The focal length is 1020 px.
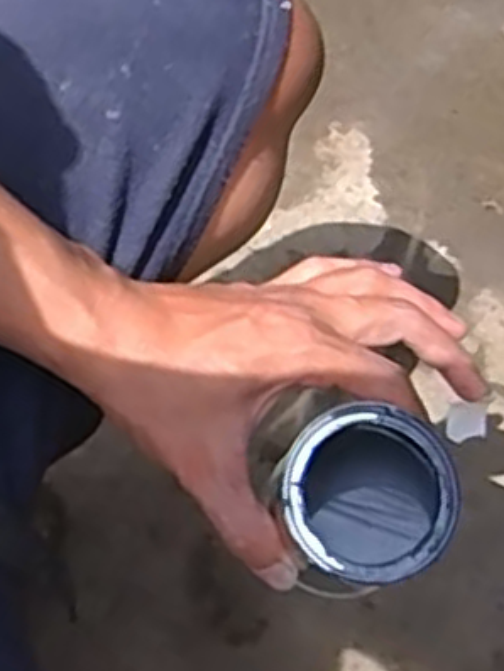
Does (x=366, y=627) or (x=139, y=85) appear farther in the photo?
(x=366, y=627)

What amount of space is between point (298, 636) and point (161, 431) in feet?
1.10

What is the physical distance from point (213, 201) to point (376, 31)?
0.63m

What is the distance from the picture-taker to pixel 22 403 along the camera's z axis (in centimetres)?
45.6

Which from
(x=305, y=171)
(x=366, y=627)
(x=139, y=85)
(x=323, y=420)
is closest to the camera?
(x=323, y=420)

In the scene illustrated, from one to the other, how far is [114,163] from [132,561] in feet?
1.19

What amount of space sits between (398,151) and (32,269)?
0.61 metres

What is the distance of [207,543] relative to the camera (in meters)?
0.74

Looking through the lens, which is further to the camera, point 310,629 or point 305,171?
point 305,171

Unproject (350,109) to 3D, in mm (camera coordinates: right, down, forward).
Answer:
(96, -220, 994)

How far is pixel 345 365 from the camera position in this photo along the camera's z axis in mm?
429

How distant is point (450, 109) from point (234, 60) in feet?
1.79

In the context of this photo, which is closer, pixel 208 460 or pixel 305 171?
pixel 208 460

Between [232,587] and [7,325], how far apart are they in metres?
0.36

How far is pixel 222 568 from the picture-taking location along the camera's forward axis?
28.84 inches

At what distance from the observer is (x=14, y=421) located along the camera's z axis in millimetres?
453

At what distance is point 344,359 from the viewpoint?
0.43 m

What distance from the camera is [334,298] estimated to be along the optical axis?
455mm

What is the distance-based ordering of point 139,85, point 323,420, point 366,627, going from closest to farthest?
point 323,420
point 139,85
point 366,627

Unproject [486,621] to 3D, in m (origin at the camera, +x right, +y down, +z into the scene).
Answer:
(0.163, 0.199, 0.703)

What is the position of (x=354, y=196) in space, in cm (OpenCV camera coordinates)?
(9.4, -12.7, 93.2)

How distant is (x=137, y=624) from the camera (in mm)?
712

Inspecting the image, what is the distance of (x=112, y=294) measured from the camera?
1.402 feet
